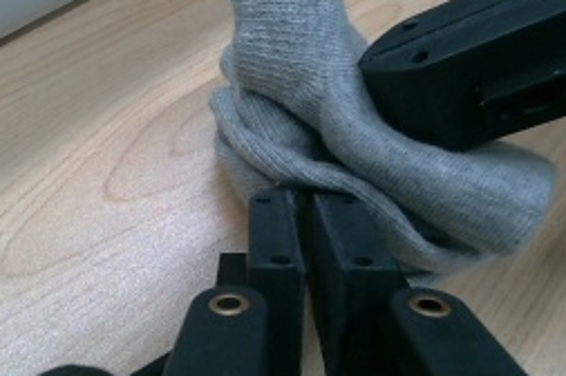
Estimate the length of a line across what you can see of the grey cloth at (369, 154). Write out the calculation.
Actual span ≈ 6.7 cm
Opposite edges: (236, 20), (475, 261)
Apparent span = √((475 - 236)² + (261 - 20)²) = 339 px
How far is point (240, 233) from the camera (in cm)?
12.0
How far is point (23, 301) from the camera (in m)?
0.106
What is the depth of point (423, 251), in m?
0.094
